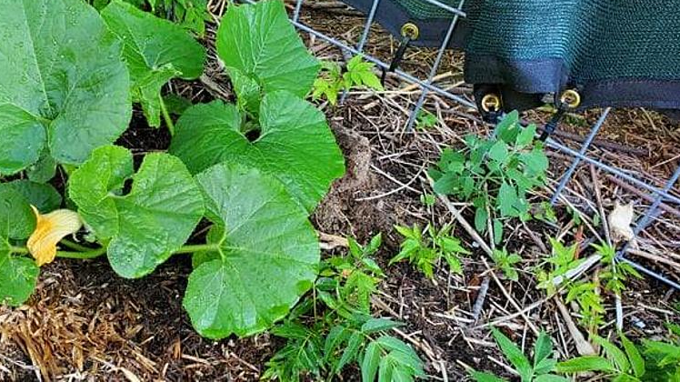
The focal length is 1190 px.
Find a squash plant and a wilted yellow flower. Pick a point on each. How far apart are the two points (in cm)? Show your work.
Squash plant: at (115, 196), depth ~ 144.4 cm
Wilted yellow flower: at (51, 233), depth ~ 145.4 cm
Offset across the image ~ 9.2 cm
Depth offset = 145.4 - 144.4 = 1.0 cm
Distance = sqrt(offset across the image**2 + depth offset**2) = sqrt(9.2**2 + 1.0**2) = 9.3 cm
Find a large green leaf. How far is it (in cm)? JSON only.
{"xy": [30, 77], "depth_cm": 148.4}
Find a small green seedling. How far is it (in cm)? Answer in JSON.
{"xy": [494, 174], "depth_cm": 179.2}
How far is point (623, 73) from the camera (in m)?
1.603
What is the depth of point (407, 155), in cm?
185.3
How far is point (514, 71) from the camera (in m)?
1.589
